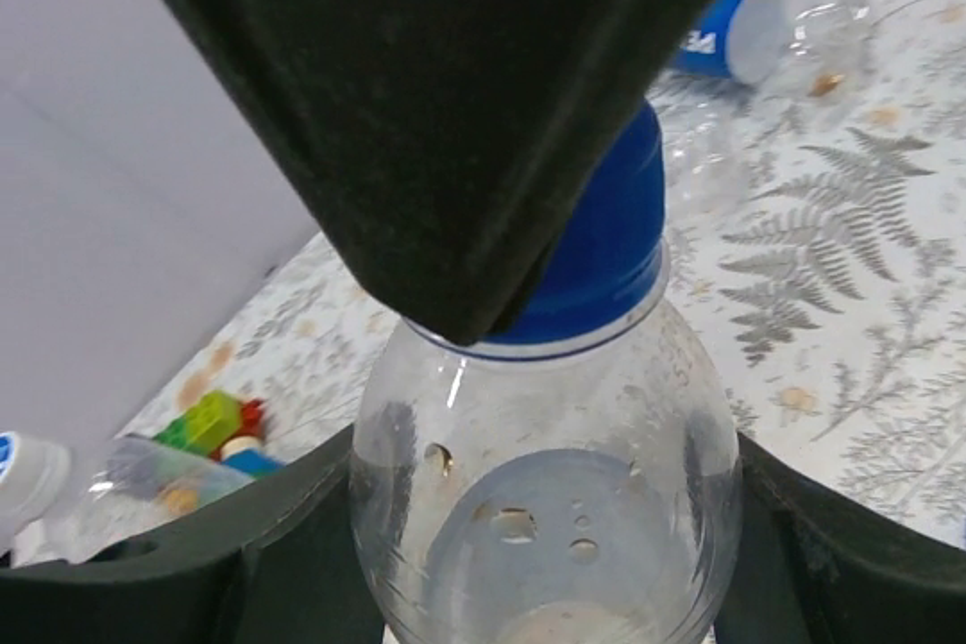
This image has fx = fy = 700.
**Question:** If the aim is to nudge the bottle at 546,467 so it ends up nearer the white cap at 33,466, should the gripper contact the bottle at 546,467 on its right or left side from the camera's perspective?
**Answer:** right

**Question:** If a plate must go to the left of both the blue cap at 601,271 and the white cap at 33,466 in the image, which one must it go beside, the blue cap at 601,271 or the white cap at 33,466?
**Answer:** the white cap

